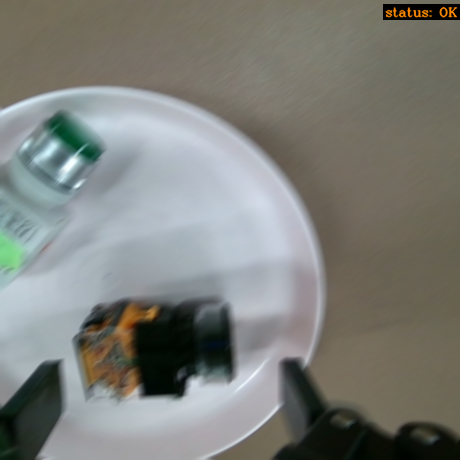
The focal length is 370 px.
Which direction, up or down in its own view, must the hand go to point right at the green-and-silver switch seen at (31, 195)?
Up
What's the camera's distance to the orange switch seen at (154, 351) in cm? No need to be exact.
About 16 cm
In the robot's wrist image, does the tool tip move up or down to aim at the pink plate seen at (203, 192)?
Up
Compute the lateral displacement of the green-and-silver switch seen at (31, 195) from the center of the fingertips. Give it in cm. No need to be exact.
5 cm to the left
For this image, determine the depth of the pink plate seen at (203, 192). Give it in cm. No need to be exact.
About 17 cm
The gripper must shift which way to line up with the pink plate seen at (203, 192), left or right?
Right
